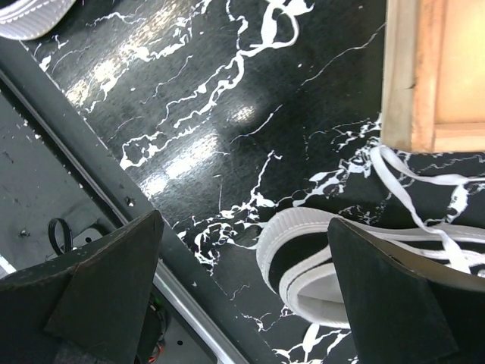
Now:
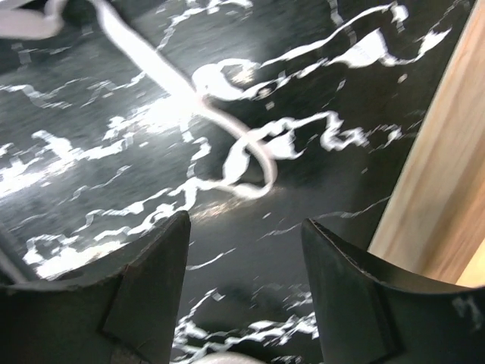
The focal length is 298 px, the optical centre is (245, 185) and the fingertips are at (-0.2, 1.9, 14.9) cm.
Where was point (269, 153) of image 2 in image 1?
[290, 12]
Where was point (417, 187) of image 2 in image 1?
out of view
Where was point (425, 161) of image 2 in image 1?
out of view
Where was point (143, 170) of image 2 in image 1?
[203, 54]
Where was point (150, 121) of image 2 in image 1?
[203, 13]
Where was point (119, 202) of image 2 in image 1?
[188, 89]
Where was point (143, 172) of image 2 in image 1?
[203, 56]
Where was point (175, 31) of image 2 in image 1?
out of view
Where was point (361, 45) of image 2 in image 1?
out of view
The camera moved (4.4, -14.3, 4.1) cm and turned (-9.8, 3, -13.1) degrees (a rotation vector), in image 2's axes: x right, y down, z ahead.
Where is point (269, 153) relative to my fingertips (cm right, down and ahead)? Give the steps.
Same point in image 1: (290, 12)
Lens distortion: small
Corrected for the turn = (290, 12) rotated by (9.8, -3, 13.1) degrees = (327, -46)
Shift in y = -46 - 153 = -199 px
Pixels from centre = -46 - 185 = -231 px
Depth = (focal length * move down - pixels from centre * move ahead) / shift = (298 * (-14.3) - (-231) * 4.1) / (-199) = (-4261.4 - (-947.1)) / (-199) = -3314.3 / (-199) = 16.7 cm
Right of the camera = (x - centre x) * depth / focal length = (269 - 245) * 16.7 / 298 = 1.3 cm
Down from the camera = (y - centre y) * depth / focal length = (153 - 185) * 16.7 / 298 = -1.8 cm
Offset = (right, down, depth) - fingertips = (1.3, -1.8, 16.7) - (-0.2, 1.9, 14.9) = (1.5, -3.7, 1.8) cm
Would closing now pinch that exact spot? no
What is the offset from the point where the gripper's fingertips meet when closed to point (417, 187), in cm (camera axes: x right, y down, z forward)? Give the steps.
Same point in image 1: out of view, so can't triangulate
Estimated depth ≈ 14.6 cm
Right of the camera = (x - centre x) * depth / focal length = (417 - 245) * 14.6 / 298 = 8.4 cm
Down from the camera = (y - centre y) * depth / focal length = (187 - 185) * 14.6 / 298 = 0.1 cm
Offset = (right, down, depth) - fingertips = (8.4, 0.1, 14.6) - (-0.2, 1.9, 14.9) = (8.6, -1.8, -0.3) cm
Would closing now pinch that exact spot? no
